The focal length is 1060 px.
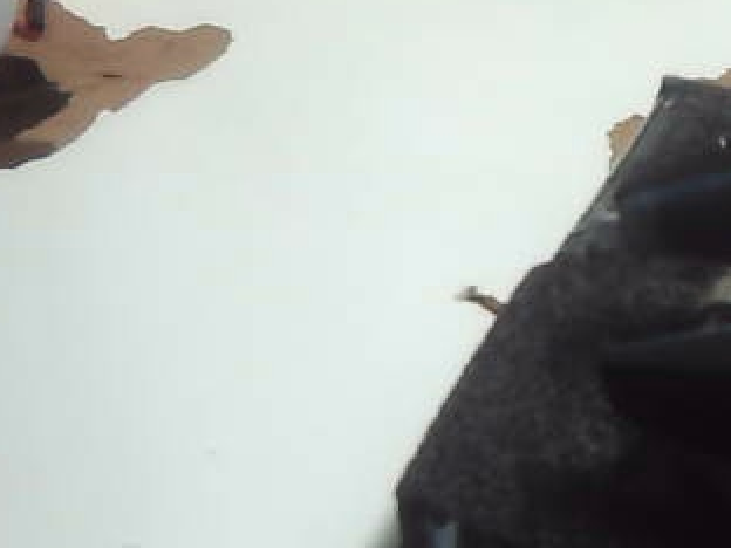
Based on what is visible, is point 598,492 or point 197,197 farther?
point 197,197

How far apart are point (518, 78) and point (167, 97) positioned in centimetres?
8.9

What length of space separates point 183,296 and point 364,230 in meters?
0.04

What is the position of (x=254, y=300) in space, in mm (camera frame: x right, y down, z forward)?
(-23, 6, 219)

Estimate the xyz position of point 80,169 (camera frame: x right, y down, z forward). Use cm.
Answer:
(-6.5, -2.4, 25.2)

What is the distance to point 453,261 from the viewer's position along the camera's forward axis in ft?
0.74

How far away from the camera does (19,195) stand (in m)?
0.24

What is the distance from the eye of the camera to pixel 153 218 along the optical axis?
23.8 centimetres

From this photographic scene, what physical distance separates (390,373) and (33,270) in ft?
0.26

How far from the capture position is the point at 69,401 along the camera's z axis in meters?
0.20

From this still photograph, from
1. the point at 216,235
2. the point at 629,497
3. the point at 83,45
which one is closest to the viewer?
the point at 629,497

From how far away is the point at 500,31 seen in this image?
286 millimetres

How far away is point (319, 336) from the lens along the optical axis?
211mm

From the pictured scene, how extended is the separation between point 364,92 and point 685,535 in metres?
0.17

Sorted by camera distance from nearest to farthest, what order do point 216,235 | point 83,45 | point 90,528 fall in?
point 90,528 < point 216,235 < point 83,45

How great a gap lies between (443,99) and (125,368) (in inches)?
4.22

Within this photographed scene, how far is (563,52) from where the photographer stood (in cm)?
27.8

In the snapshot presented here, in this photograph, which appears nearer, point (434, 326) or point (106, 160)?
point (434, 326)

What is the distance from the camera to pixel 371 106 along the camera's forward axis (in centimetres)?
26.5

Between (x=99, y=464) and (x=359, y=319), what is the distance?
5.6cm

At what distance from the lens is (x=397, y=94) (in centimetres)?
26.8

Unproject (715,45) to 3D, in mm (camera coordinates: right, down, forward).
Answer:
(93, -61, 277)

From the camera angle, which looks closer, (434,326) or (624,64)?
(434,326)
